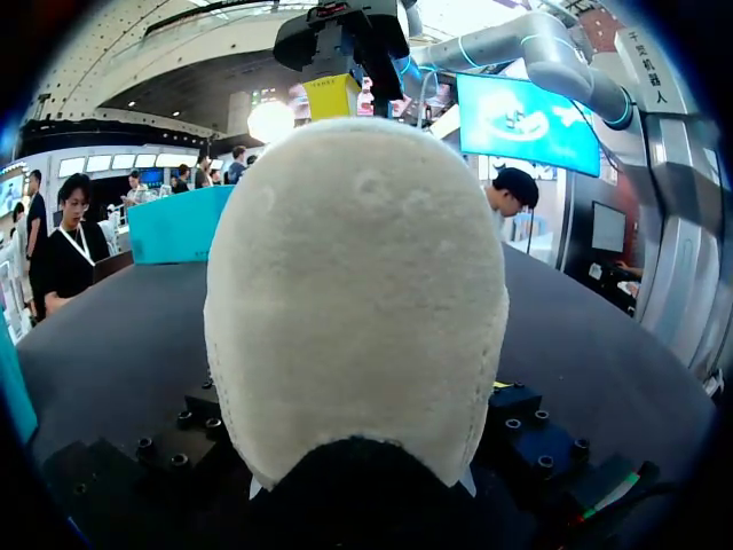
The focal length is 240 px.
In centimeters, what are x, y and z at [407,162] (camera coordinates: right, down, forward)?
(0.8, -2.1, 3.9)

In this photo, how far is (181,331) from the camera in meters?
0.18

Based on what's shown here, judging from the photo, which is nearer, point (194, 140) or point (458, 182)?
point (458, 182)

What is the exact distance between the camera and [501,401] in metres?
0.07

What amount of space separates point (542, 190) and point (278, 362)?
130.33 inches

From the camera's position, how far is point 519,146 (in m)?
1.17

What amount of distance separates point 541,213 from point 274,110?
5.02 m

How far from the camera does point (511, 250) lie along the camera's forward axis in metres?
0.50

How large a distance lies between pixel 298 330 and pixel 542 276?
1.407 ft

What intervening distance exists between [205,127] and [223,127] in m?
0.62

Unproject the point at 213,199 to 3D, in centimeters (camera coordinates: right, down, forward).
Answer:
(-26.3, -14.0, 34.7)

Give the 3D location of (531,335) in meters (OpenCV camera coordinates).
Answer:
(0.156, 0.051, 0.183)

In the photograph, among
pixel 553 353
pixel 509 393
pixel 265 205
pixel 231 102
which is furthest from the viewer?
pixel 231 102

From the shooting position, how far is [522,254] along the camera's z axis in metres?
0.47

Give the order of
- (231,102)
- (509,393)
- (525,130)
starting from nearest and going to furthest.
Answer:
1. (509,393)
2. (525,130)
3. (231,102)

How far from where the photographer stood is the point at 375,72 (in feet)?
0.49

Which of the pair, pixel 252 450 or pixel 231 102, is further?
pixel 231 102

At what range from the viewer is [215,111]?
4.30 metres

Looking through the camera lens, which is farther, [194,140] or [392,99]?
[194,140]

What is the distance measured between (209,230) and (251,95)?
6478 mm

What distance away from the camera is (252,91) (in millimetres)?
4164

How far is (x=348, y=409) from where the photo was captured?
42 millimetres
